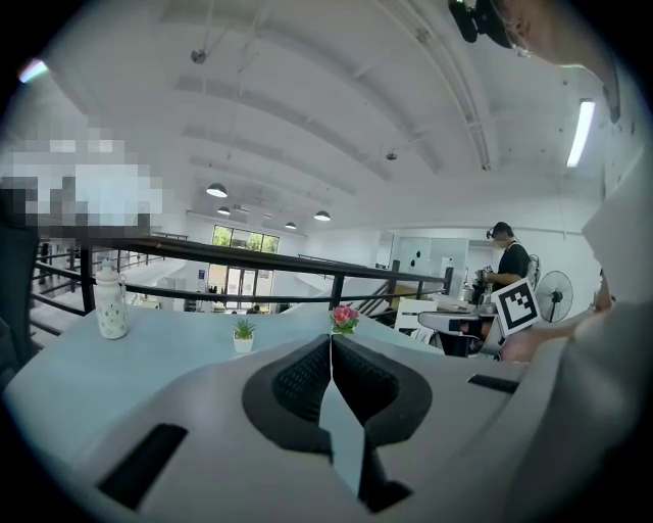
* **further back: pixel (345, 212) or pixel (389, 218):** pixel (345, 212)
* **sensor-to-pixel (371, 145) distance (metres):** 2.9
* **pixel (358, 117) depth (metres):** 2.2
* **true distance pixel (358, 117) to pixel (270, 177) (metres):** 3.3
* **3D distance between pixel (243, 343) and pixel (371, 145) (metres):** 4.0
* **extra camera distance pixel (467, 221) compared to pixel (243, 343) (metres):** 2.3
